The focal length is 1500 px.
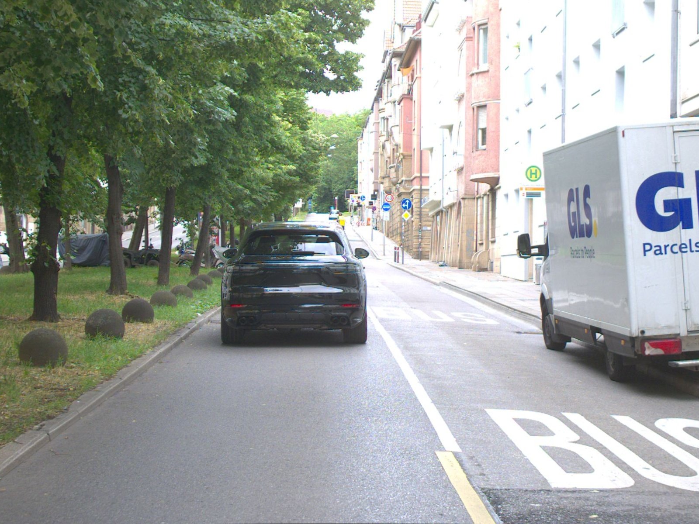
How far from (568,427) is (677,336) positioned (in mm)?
2741

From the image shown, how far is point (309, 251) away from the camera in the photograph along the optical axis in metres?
19.3

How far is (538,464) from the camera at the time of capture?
10.6 meters

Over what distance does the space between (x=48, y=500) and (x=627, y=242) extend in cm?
829

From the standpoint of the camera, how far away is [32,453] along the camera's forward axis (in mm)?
9910

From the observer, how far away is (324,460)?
10455mm

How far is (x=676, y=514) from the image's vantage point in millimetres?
8852

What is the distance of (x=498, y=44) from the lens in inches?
2337

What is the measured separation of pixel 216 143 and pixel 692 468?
66.7 feet

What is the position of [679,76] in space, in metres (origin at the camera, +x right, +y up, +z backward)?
(6.30, 3.53, -28.66)

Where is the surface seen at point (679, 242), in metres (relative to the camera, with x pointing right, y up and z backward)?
(3.28, 0.19, -14.92)

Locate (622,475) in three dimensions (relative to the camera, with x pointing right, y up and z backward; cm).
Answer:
(187, -145, -1025)

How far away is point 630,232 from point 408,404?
3174 mm

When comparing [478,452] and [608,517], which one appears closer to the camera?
[608,517]

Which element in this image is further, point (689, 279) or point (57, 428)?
point (689, 279)

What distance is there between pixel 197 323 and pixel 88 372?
8.27 metres

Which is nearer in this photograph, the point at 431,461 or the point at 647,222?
the point at 431,461

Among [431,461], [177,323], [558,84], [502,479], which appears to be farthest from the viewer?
[558,84]

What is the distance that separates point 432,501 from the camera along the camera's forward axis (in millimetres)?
9041

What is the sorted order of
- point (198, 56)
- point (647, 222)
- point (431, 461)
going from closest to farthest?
point (431, 461)
point (647, 222)
point (198, 56)

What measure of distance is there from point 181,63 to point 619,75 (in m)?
17.2

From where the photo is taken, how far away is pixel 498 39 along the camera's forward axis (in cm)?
5938

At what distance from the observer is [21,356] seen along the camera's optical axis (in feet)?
50.8
